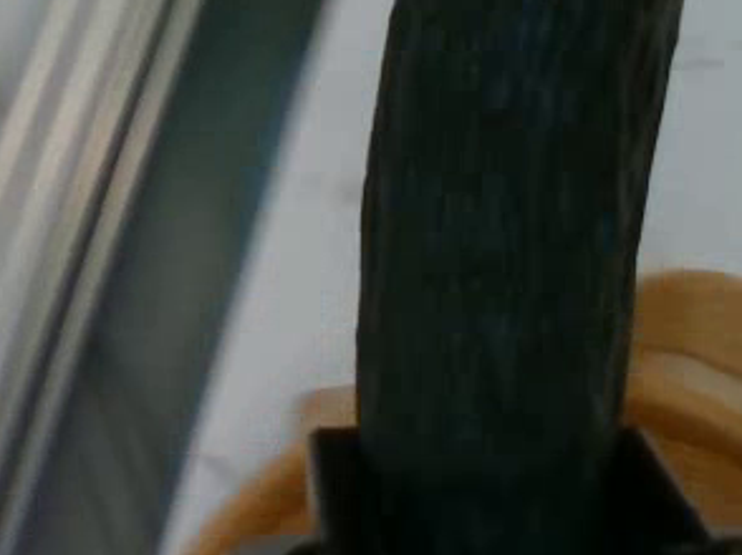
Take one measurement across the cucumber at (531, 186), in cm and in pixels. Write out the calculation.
Real size ≈ 2.9 cm
Endpoints: (366, 165), (644, 201)
Apparent size = √((644 − 366)² + (201 − 165)²) = 280 px
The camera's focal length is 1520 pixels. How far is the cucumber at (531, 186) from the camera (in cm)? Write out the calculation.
Distance from the camera = focal length × real size / apparent size = 1520 × 2.9 / 280 = 15.7 cm
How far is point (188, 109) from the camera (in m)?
0.857
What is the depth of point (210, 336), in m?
0.889
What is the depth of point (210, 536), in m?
0.510
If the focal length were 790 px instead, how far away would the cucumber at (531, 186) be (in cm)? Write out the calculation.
Distance from the camera = focal length × real size / apparent size = 790 × 2.9 / 280 = 8.2 cm
